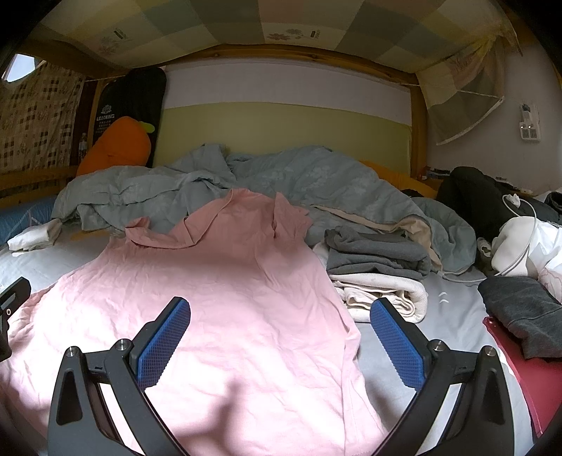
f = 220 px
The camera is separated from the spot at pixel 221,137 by 0.970 meters.
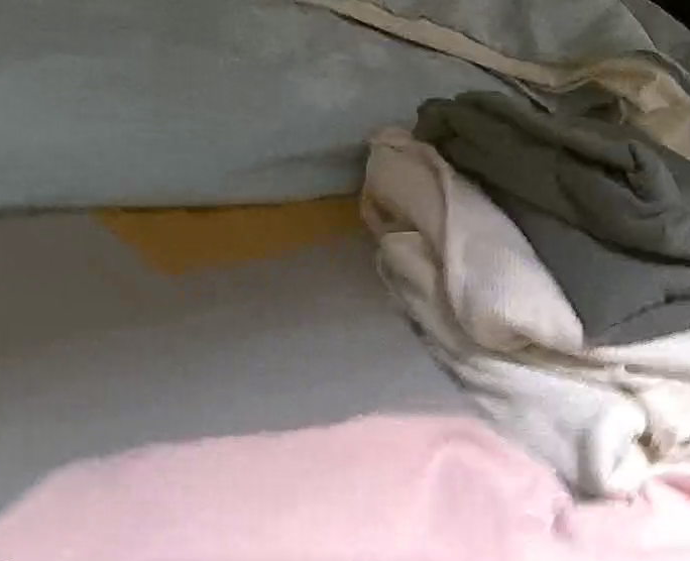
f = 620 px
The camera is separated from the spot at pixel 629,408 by 0.202 meters.
